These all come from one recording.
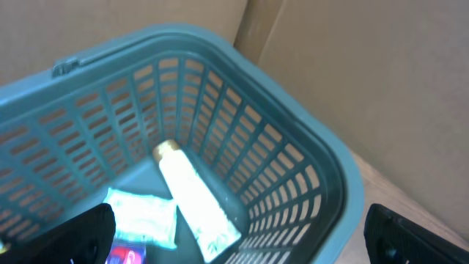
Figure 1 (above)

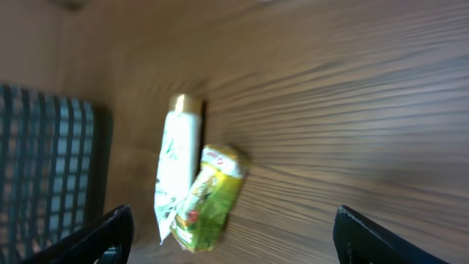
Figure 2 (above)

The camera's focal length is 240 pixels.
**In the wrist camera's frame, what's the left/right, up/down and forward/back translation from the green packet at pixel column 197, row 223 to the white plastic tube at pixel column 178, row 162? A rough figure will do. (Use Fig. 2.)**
3 centimeters to the left, 7 centimeters up, 5 centimeters forward

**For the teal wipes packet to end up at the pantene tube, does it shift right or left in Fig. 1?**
right

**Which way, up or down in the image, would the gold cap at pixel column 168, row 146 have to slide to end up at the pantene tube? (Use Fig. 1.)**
down

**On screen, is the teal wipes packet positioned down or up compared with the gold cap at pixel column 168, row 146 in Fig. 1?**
down

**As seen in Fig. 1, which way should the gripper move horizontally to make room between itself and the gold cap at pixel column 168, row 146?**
right

